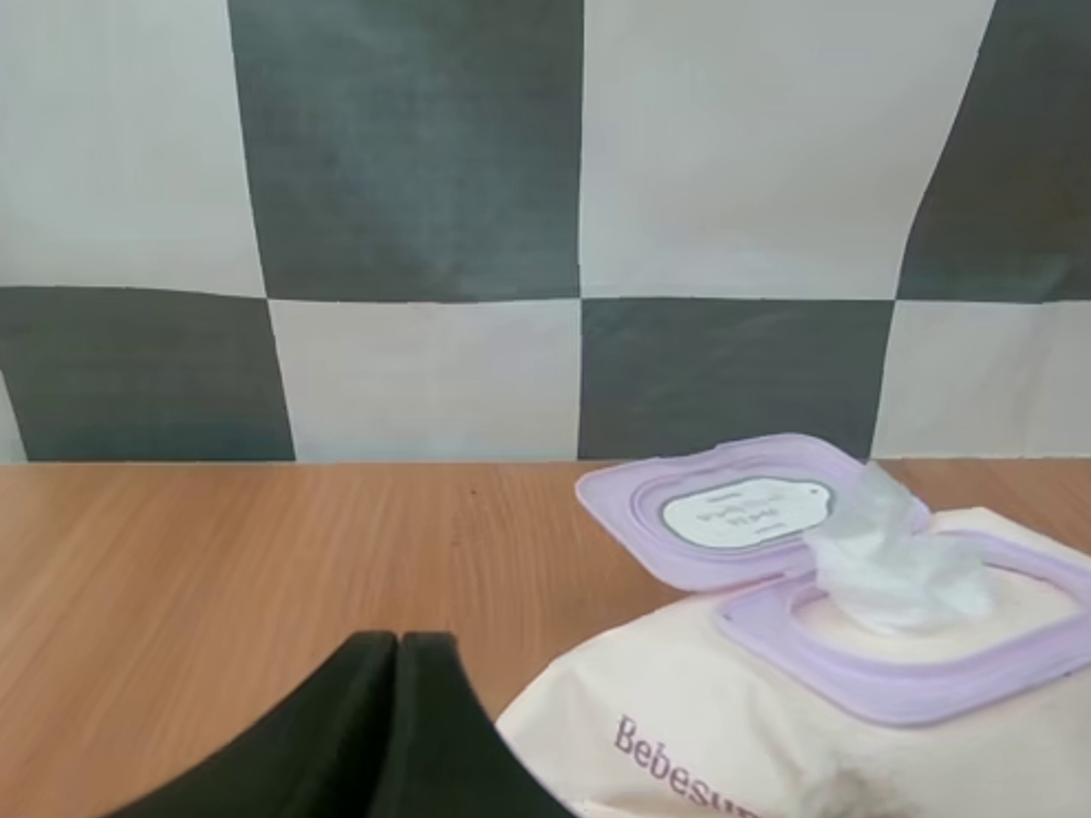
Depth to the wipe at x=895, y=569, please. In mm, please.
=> 221
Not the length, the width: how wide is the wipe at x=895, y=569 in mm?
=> 42
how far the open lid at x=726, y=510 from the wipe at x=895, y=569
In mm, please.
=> 68
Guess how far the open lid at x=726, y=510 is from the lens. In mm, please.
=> 282
